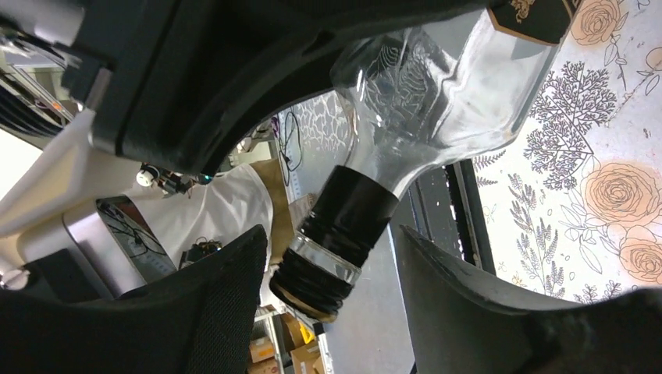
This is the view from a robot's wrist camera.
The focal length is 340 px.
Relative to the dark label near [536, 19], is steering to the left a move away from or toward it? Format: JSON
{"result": "away from"}
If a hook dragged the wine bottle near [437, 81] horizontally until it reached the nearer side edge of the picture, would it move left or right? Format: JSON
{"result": "right"}
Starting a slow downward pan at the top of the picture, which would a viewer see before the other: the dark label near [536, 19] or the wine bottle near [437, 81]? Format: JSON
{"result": "the dark label"}
